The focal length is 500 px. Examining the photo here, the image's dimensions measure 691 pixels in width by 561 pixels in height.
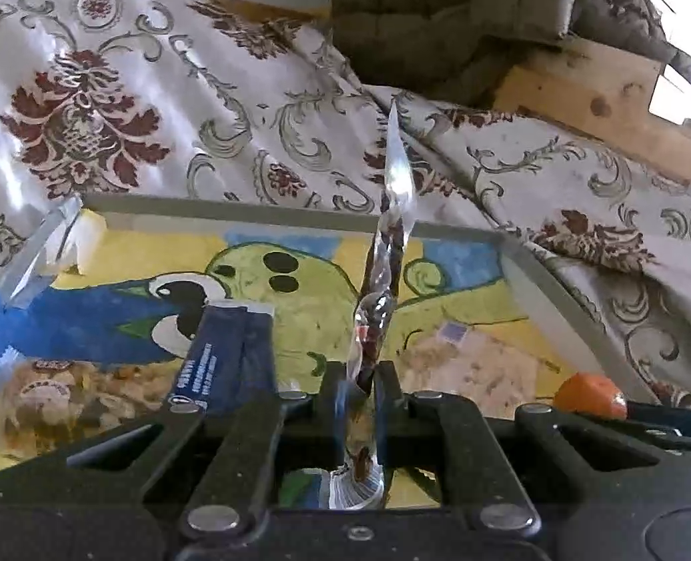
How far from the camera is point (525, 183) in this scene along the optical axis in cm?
50.8

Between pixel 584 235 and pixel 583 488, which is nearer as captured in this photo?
pixel 583 488

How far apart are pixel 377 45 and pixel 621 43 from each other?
39.3 centimetres

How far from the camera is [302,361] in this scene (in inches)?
11.04

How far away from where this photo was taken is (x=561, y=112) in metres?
0.574

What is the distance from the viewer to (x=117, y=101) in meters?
0.414

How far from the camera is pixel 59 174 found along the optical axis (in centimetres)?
35.3

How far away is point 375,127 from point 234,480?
0.563m

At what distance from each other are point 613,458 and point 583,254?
1.177ft

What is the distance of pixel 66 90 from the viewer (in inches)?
15.12

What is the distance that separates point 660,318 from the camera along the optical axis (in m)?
0.338

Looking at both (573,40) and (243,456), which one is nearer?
(243,456)

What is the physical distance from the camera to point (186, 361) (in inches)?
8.03

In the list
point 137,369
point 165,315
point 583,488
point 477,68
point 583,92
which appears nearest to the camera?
point 583,488

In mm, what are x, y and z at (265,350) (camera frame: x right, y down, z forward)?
(-39, 34, 238)

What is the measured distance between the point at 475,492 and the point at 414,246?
0.339 meters

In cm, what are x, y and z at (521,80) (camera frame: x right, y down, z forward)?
(24.5, -27.8, 62.7)

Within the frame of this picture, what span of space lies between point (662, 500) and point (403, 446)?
0.054 meters

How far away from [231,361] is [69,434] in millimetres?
78

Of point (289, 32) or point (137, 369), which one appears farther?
point (289, 32)

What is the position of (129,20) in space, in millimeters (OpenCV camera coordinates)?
(-246, -288, 467)

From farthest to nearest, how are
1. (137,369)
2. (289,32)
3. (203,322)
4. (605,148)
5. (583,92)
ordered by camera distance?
(289,32), (583,92), (605,148), (203,322), (137,369)

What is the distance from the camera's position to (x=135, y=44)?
0.457m
